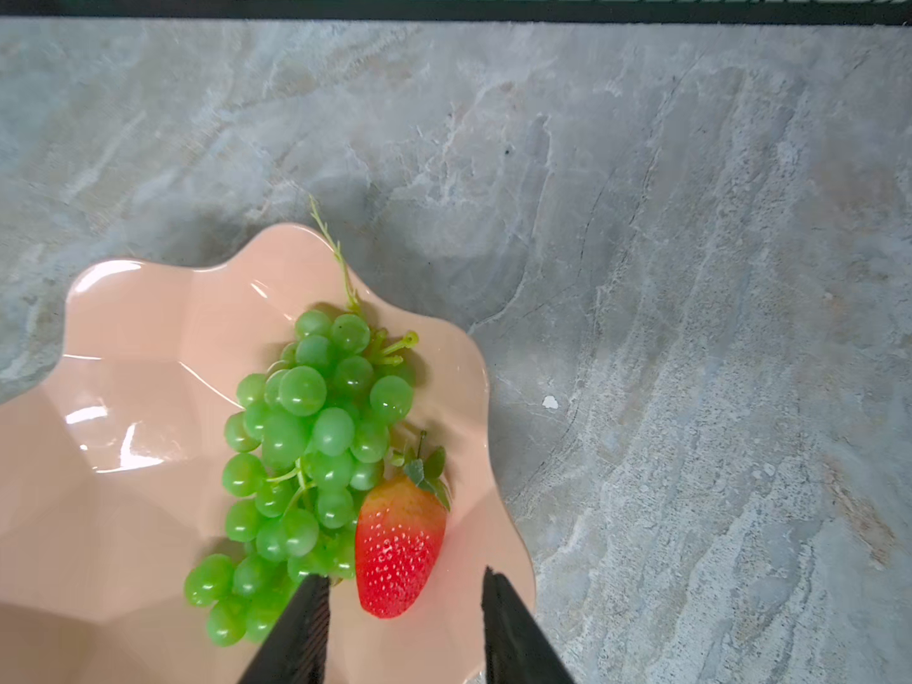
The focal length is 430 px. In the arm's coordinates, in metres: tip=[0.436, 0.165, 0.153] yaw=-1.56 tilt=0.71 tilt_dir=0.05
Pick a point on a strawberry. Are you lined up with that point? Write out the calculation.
Strawberry: at (403, 516)
Going straight down, the gripper lands at: (402, 534)
Error right in the picture: about 0.000 m
Error up in the picture: about 0.007 m
Picture right, in the arm's axes = (cos(yaw), sin(yaw)) = (cos(-1.56), sin(-1.56)) = (0.011, -1.000)
Picture up, in the arm's axes = (-sin(yaw), cos(yaw)) = (1.000, 0.011)
Move = error right * picture right + error up * picture up = 0.000 * (0.011, -1.000) + 0.007 * (1.000, 0.011) = (0.007, 0.000) m
Goal = tip + move = (0.436, 0.165) + (0.007, 0.000) = (0.443, 0.165) m
Distance to move = sqrt(0.007^2 + 0.000^2) = 0.007 m
Lined up (within 0.02 m)? 0.007 < 0.02, so yes
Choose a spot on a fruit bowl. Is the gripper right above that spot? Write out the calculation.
Fruit bowl: at (81, 492)
Going straight down, the gripper lands at: (402, 534)
Error right in the picture: about -0.164 m
Error up in the picture: about 0.014 m
Picture right, in the arm's axes = (cos(yaw), sin(yaw)) = (cos(-1.56), sin(-1.56)) = (0.011, -1.000)
Picture up, in the arm's axes = (-sin(yaw), cos(yaw)) = (1.000, 0.011)
Move = error right * picture right + error up * picture up = -0.164 * (0.011, -1.000) + 0.014 * (1.000, 0.011) = (0.012, 0.164) m
Goal = tip + move = (0.436, 0.165) + (0.012, 0.164) = (0.448, 0.329) m
Distance to move = sqrt(0.012^2 + 0.164^2) = 0.164 m
Lined up (within 0.02 m)? 0.164 >= 0.02, so no
